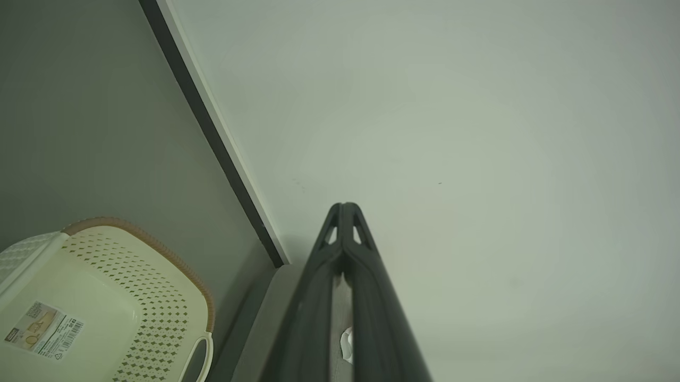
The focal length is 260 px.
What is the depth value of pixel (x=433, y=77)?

20.7 inches

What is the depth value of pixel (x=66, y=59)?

14.6 inches

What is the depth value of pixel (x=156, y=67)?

21.2 inches

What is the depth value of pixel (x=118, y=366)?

16.1 inches

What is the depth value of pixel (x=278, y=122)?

23.7 inches

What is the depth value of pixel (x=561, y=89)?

19.5 inches

